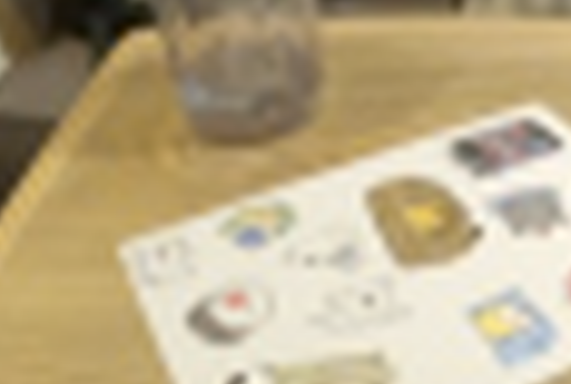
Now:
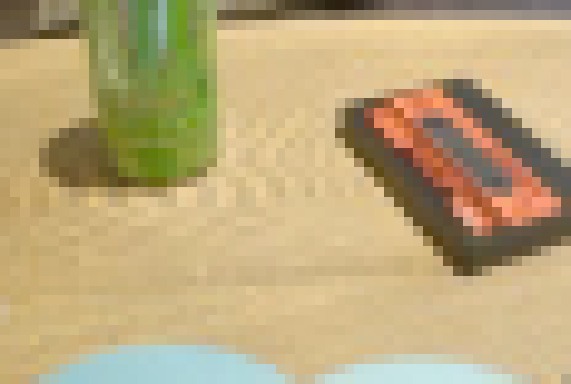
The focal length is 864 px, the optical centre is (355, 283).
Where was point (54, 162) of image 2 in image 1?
out of view
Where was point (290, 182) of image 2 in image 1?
out of view
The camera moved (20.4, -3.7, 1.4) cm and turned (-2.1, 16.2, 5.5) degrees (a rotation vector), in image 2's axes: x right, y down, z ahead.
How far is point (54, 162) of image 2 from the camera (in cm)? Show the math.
In image 1: out of view, so can't triangulate
Depth by eye ≈ 40.4 cm
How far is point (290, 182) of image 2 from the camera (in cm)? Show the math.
In image 1: out of view, so can't triangulate
Depth by eye ≈ 40.0 cm
